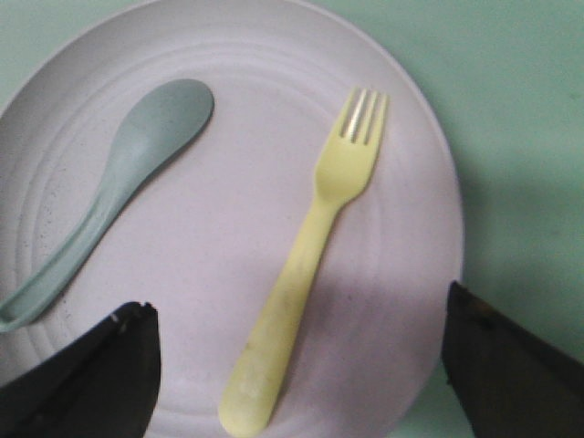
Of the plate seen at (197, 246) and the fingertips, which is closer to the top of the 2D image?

the plate seen at (197, 246)

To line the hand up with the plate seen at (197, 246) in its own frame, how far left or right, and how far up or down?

left 0.047m, down 0.021m

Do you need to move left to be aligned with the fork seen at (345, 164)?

nope

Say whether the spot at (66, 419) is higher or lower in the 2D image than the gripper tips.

lower

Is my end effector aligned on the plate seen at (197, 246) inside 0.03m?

nope

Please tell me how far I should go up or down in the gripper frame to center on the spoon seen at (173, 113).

up 0.037m

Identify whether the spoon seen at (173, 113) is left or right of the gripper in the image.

left

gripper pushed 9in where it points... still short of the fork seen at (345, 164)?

nope

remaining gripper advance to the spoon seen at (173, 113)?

0.122m

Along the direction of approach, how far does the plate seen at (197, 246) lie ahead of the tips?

0.095m

